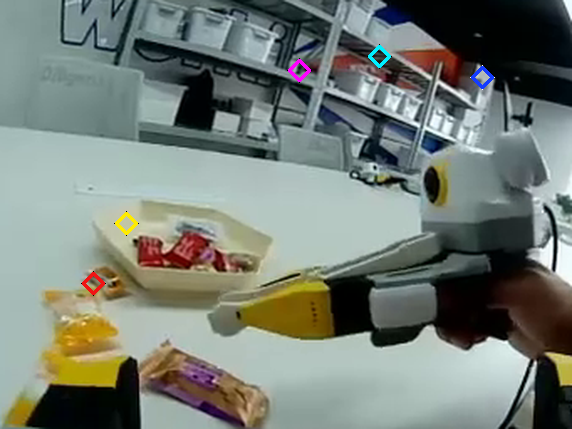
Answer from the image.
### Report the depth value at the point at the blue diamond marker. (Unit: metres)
about 4.35 metres

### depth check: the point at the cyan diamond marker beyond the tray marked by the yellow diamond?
yes

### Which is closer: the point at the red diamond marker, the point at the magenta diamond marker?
the point at the red diamond marker

